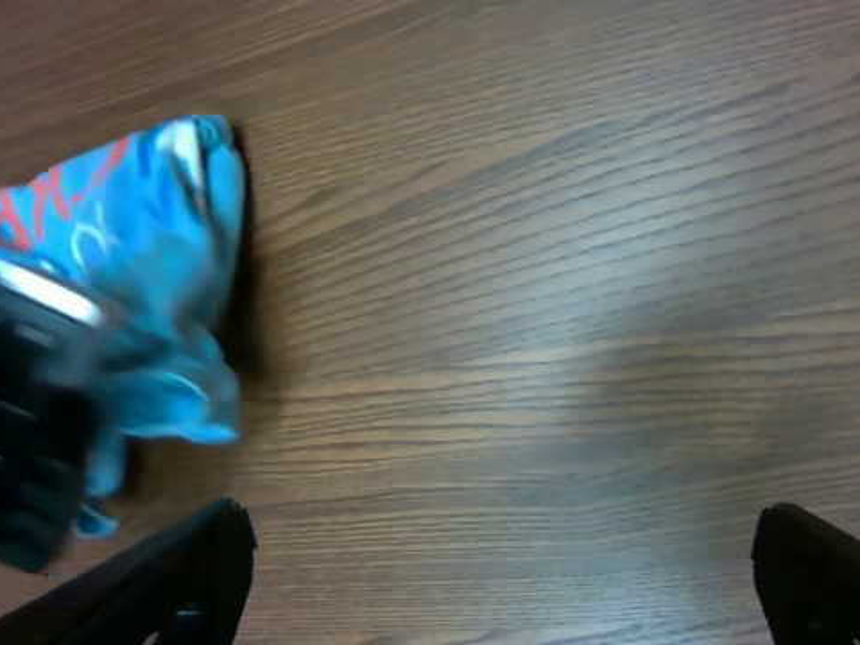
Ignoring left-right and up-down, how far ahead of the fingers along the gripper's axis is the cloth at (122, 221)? 245 millimetres more.
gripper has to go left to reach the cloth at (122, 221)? Yes
